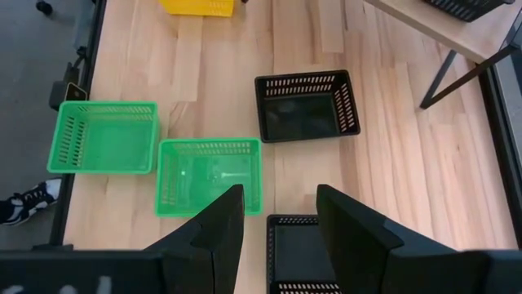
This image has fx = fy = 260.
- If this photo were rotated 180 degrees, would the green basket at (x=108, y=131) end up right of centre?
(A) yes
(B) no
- (A) yes
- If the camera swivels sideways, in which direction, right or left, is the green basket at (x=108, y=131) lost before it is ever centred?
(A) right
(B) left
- (A) right
